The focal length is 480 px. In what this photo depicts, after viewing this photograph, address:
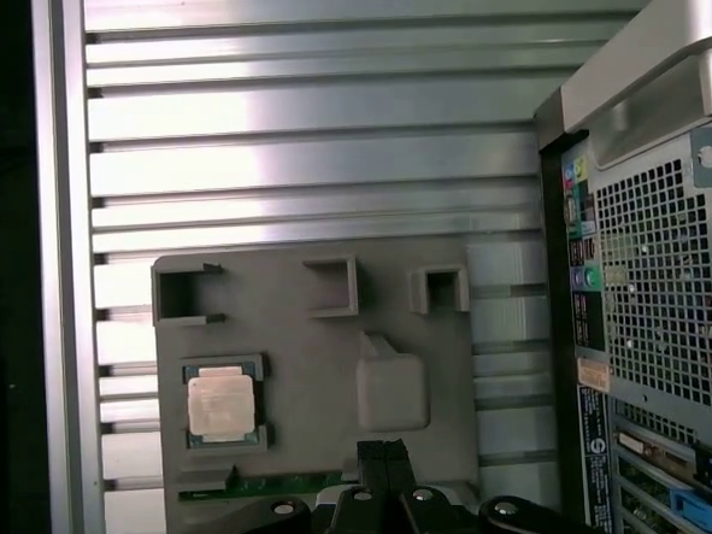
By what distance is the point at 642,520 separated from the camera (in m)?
0.289

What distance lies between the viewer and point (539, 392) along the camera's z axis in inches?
13.41

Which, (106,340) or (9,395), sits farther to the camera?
(9,395)

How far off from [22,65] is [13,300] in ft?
1.899

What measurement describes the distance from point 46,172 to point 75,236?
51 mm

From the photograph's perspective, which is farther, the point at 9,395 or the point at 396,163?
the point at 9,395

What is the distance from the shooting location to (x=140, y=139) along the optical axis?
0.342 meters

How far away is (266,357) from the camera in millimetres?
330

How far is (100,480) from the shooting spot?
1.080 feet

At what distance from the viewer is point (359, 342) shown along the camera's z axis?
0.332 meters

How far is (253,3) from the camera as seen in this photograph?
0.347 m

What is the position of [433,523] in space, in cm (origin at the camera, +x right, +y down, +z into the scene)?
(1.7, 5.5, 10.1)

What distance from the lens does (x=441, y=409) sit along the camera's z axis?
0.333m

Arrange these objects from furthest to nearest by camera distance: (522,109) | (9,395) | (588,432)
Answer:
(9,395) > (522,109) > (588,432)

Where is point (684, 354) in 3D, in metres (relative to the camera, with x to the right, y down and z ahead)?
(0.154, 0.041, 0.222)

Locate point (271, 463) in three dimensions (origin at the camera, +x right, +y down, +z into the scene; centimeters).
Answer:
(-5.8, 13.6, 32.7)

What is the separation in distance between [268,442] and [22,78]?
1276mm

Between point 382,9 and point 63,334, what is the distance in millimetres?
327

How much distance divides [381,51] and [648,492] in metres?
0.336

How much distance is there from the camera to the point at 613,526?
321mm

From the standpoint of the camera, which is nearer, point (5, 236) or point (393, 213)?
point (393, 213)

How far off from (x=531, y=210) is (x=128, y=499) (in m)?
0.353

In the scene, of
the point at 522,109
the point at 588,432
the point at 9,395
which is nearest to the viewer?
the point at 588,432
